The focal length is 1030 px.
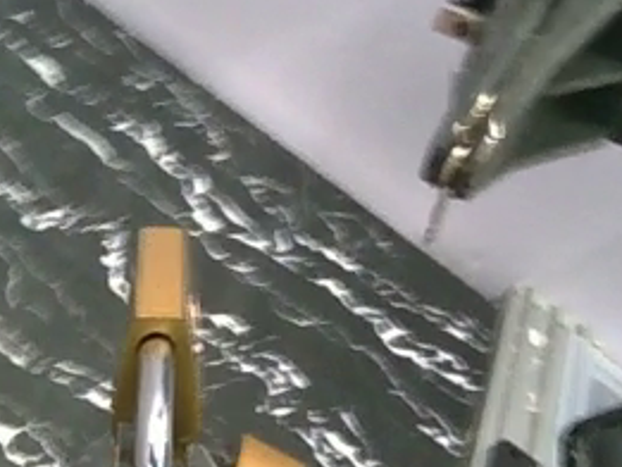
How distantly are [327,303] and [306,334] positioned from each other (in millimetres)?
43

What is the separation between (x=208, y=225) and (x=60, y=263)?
0.14m

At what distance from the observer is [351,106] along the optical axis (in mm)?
867

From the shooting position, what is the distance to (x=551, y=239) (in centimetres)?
89.5

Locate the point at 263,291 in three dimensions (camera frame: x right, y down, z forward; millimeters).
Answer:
(-35, 42, 735)

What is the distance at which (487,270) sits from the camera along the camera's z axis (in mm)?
911

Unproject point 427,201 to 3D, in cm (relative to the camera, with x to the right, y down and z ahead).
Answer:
(9.4, -2.5, 89.0)

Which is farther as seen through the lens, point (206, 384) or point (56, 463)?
point (206, 384)

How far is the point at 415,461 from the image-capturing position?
71.5cm

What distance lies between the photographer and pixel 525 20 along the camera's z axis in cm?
29.9

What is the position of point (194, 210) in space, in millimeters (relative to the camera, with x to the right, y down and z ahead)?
(-86, -16, 744)

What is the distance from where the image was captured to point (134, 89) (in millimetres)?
794

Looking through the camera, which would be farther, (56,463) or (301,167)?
(301,167)

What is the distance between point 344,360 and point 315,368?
3.1 centimetres

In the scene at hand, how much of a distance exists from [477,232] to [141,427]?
2.602 ft

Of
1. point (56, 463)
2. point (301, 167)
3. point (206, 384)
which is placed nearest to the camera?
point (56, 463)

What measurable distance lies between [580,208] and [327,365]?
0.28 metres

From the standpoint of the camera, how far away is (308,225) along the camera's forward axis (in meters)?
0.81

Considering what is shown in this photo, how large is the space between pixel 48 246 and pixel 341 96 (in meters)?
0.32

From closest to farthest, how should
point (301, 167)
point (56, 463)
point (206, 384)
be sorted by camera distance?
point (56, 463)
point (206, 384)
point (301, 167)

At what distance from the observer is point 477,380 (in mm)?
816

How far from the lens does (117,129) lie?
75.3cm
